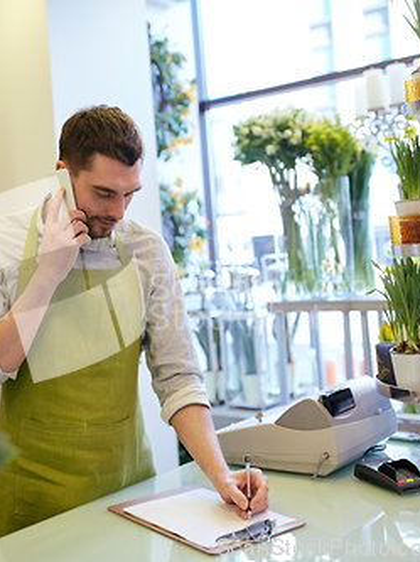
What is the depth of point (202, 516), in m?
1.331
